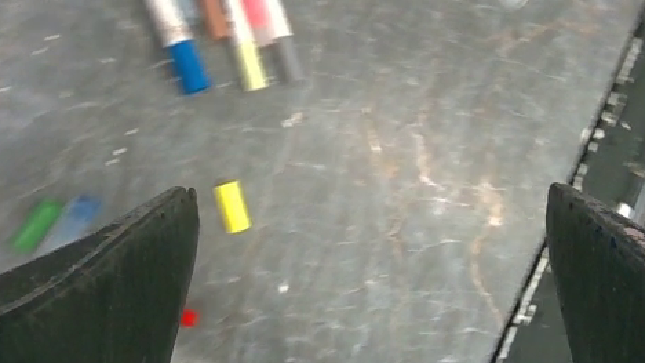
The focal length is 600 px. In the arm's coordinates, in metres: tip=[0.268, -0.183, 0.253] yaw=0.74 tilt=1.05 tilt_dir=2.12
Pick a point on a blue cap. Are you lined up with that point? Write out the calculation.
Blue cap: pixel (183, 51)
Spot straight below the gripper: (251, 201)
Offset right in the image ≈ -0.045 m
Offset up in the image ≈ 0.090 m
Image right, in the arm's axes = (cos(yaw), sin(yaw)) = (cos(0.74), sin(0.74)) = (0.738, 0.674)
Image up, in the arm's axes = (-sin(yaw), cos(yaw)) = (-0.674, 0.738)
Move = offset right × image right + offset up × image up = -0.045 × (0.738, 0.674) + 0.090 × (-0.674, 0.738) = (-0.094, 0.036) m
Goal = tip + move = (0.268, -0.183) + (-0.094, 0.036) = (0.174, -0.147) m
Length of the move = √((-0.094)² + 0.036²) = 0.101 m
Lined up (within 0.02 m)? 0.101 ≥ 0.02, so no
